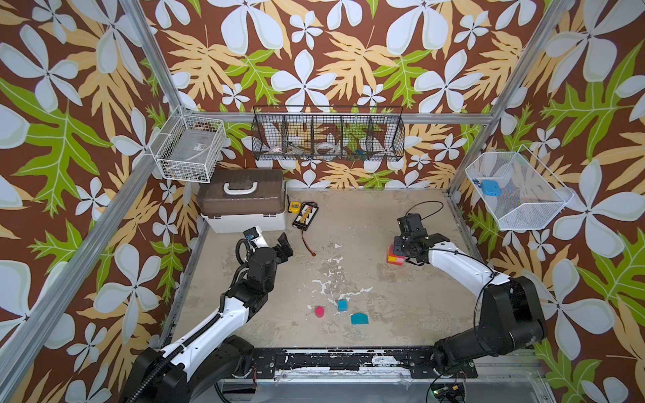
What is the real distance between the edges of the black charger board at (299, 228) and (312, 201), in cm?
14.8
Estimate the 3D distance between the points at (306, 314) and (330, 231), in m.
0.36
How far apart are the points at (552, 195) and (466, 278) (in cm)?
43.7
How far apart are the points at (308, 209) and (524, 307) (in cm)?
82.1
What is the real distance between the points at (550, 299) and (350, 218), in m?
0.71
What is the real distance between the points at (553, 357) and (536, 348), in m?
0.06
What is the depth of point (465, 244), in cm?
106.4
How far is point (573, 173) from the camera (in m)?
0.65
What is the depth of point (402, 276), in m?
0.95
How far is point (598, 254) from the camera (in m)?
0.59
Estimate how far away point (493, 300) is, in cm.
44.0
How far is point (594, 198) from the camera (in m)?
0.60
